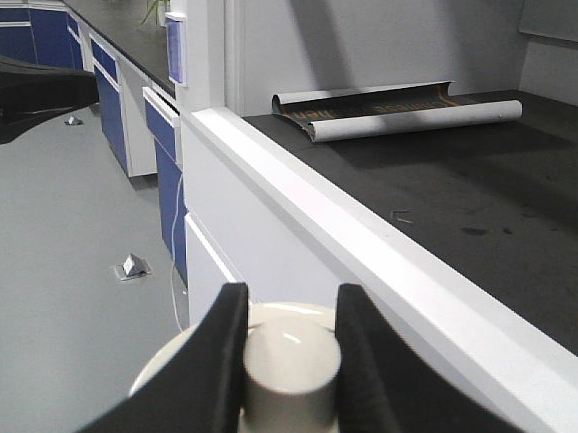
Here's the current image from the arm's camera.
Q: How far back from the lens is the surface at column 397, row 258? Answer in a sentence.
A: The camera sees the surface at column 397, row 258 at a depth of 44.1 cm.
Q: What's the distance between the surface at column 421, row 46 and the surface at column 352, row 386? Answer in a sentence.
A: The surface at column 421, row 46 and the surface at column 352, row 386 are 101.1 cm apart.
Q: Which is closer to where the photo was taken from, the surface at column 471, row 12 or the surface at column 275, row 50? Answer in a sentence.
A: Looking at the surface at column 471, row 12 and the surface at column 275, row 50, the camera sits closer to the surface at column 275, row 50.
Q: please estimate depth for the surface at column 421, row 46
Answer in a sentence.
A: The surface at column 421, row 46 appears at a camera distance of 99.8 cm.
